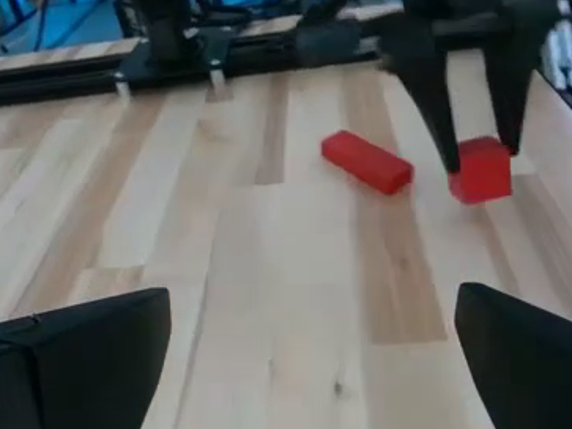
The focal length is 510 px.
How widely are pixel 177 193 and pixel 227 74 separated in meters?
0.21

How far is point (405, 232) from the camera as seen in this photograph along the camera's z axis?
327mm

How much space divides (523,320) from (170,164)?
0.38 m

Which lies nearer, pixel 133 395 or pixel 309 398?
pixel 133 395

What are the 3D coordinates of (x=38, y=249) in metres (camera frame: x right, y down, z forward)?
(-0.178, 0.026, 0.359)

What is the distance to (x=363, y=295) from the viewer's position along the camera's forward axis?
0.29 m

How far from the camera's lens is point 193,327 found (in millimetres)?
284

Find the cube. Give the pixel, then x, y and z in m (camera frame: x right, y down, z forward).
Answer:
(482, 172), at (0.116, -0.025, 0.307)

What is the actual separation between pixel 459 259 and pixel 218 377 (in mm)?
153

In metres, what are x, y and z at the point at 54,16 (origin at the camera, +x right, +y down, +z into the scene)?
(-1.748, -1.489, 3.768)

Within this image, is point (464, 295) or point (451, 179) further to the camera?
point (451, 179)

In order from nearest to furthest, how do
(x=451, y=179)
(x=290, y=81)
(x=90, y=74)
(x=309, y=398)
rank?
(x=309, y=398) → (x=451, y=179) → (x=290, y=81) → (x=90, y=74)

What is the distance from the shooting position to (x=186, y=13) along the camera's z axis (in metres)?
0.54

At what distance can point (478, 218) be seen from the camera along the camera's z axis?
32.8cm

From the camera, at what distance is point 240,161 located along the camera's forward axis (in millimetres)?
420

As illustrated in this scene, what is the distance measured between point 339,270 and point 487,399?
21.0cm

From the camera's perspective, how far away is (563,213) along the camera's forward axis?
32.2cm

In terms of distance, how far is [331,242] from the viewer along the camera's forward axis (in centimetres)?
32.7
